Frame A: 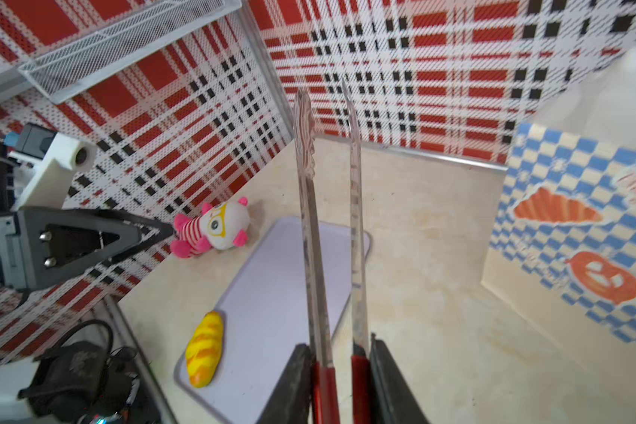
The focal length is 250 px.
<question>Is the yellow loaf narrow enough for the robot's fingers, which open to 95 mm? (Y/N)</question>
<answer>Y</answer>
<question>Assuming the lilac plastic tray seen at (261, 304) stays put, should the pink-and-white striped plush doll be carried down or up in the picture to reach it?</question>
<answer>down</answer>
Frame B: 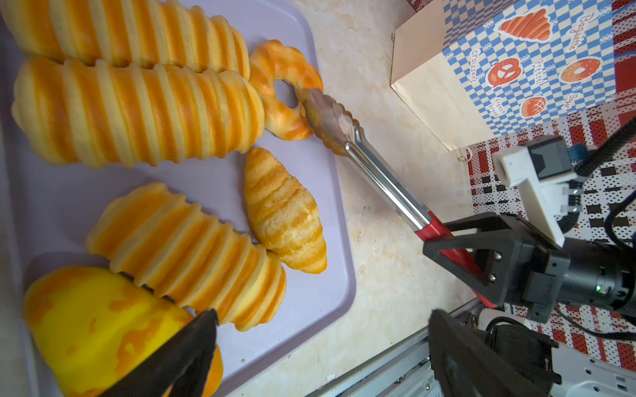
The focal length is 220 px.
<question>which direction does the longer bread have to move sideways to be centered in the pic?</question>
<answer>right</answer>
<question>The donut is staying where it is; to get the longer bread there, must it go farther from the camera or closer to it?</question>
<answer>farther</answer>
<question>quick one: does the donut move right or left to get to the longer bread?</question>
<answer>left</answer>
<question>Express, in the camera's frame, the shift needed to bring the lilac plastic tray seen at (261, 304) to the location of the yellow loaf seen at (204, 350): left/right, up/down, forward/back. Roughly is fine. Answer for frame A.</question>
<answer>80 mm left / 54 mm down / 66 mm back</answer>
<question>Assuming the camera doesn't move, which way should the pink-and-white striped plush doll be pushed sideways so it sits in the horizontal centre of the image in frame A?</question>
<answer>right</answer>
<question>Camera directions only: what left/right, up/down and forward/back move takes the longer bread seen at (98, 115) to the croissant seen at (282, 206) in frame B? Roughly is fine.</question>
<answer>92 mm right / 52 mm down / 78 mm forward</answer>
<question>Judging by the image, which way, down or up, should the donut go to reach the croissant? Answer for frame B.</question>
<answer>down</answer>
